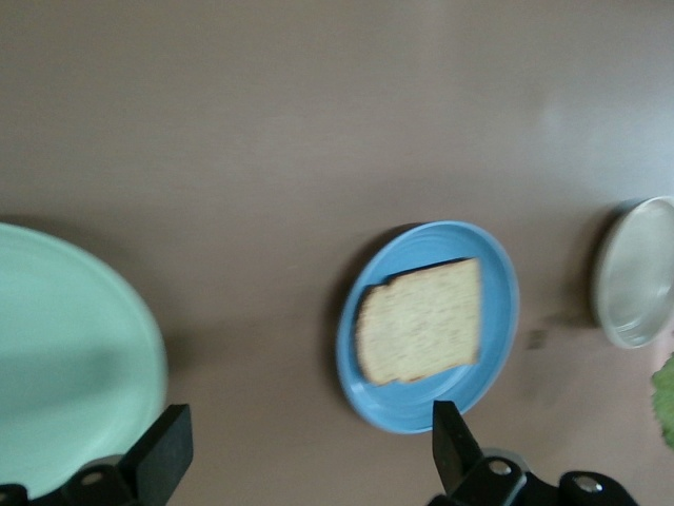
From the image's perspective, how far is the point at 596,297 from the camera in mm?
490

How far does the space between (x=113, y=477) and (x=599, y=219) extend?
1.795 feet

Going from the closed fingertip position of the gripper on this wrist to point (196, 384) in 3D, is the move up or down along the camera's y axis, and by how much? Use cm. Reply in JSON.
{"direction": "down", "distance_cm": 3.2}

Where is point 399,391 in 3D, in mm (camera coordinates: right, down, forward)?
(56, 127, 386)

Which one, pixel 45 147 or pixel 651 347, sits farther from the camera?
pixel 651 347

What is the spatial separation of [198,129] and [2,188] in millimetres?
118

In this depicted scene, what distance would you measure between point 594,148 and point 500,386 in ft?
0.962

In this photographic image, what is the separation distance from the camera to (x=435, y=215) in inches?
14.97

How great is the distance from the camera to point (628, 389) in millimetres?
587

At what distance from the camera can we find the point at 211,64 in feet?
0.899

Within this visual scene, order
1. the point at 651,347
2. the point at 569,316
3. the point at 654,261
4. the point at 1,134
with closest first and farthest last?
the point at 1,134 → the point at 569,316 → the point at 654,261 → the point at 651,347

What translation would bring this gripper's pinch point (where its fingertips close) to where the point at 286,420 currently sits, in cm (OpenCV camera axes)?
(-3.5, 7.5, 18.1)

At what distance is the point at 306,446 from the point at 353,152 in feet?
0.840

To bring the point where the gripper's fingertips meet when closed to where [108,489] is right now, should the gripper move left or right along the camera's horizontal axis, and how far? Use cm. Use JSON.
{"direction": "left", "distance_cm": 4.6}

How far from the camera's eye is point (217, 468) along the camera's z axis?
0.323 m

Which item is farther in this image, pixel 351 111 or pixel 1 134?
pixel 351 111

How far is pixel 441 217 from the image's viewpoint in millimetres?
384

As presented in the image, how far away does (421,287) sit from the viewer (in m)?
0.367

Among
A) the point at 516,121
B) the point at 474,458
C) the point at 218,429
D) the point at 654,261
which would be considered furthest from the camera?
the point at 654,261

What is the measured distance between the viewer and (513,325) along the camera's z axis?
16.42 inches

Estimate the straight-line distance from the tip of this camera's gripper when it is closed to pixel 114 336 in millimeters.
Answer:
170

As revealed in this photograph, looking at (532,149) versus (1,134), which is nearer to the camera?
(1,134)

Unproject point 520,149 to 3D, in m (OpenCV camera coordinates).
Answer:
(0.184, -0.110, 0.414)

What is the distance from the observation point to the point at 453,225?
355mm

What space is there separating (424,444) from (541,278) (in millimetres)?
224

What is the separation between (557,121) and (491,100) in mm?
98

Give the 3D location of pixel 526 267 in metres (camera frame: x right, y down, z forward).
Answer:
(0.204, 0.011, 0.447)
